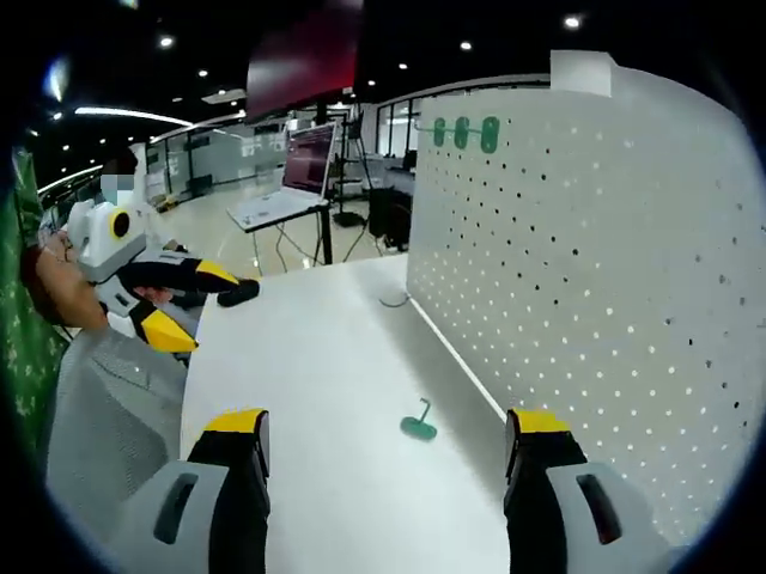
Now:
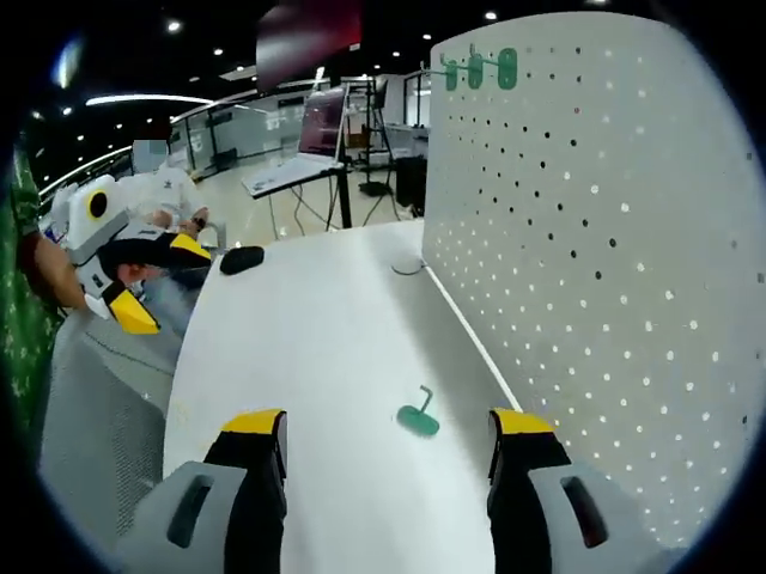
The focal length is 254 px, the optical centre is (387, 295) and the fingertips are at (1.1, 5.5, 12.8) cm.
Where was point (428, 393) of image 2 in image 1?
[427, 404]
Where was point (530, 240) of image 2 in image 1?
[504, 278]
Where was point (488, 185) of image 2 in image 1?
[469, 232]
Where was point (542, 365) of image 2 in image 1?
[532, 388]
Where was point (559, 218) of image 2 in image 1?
[528, 261]
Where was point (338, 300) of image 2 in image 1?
[334, 331]
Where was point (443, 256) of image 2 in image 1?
[427, 290]
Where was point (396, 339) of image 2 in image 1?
[388, 363]
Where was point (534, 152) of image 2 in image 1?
[510, 207]
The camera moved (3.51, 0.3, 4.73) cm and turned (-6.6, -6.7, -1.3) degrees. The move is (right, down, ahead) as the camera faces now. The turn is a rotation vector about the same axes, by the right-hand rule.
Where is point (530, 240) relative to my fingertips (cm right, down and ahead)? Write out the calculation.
Same point in image 1: (504, 278)
Lens distortion: too large to triangulate
Depth ~ 18.6 cm
Right of the camera ~ 12.2 cm
Down from the camera ~ -4.6 cm
Offset = (right, down, depth) - fingertips = (12.2, -4.6, 18.6) - (1.1, 5.5, 12.8) = (11.1, -10.1, 5.8) cm
Between the fingers? no
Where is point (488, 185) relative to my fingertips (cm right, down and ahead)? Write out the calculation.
Same point in image 1: (469, 232)
Lens distortion: too large to triangulate
Depth ~ 22.2 cm
Right of the camera ~ 10.2 cm
Down from the camera ~ -11.0 cm
Offset = (right, down, depth) - fingertips = (10.2, -11.0, 22.2) - (1.1, 5.5, 12.8) = (9.1, -16.5, 9.4) cm
Between the fingers? no
